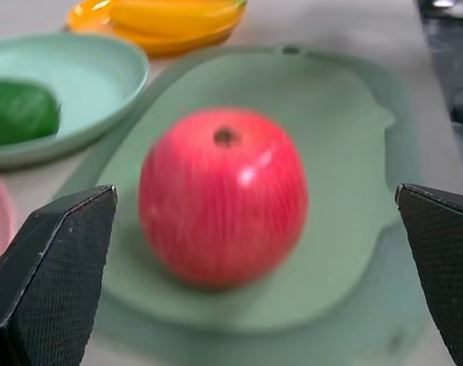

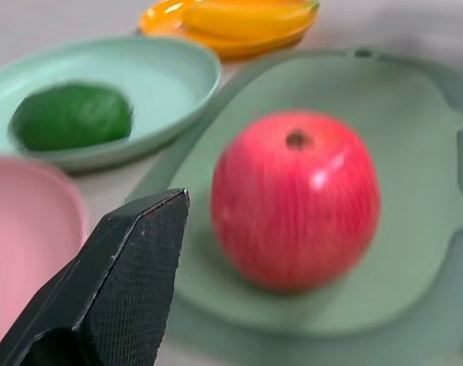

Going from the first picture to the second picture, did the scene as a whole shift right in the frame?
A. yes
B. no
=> A
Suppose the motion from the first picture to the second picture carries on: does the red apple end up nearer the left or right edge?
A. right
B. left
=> A
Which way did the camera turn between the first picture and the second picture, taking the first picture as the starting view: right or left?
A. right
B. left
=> B
